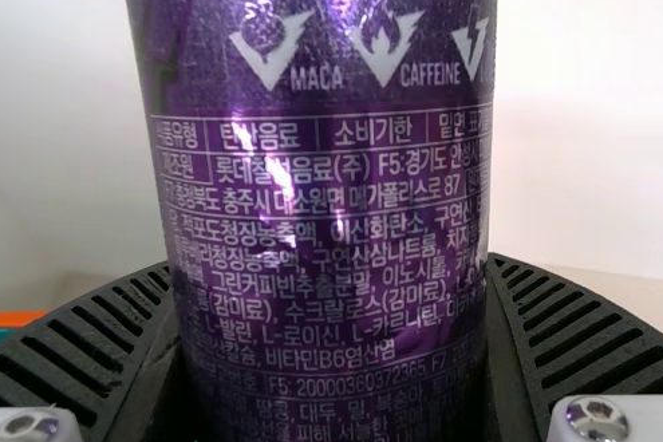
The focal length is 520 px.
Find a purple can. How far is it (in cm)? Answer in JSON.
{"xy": [316, 43], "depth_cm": 6.6}
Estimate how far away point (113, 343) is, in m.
0.089
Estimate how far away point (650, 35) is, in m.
0.316
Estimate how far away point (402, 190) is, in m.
0.073
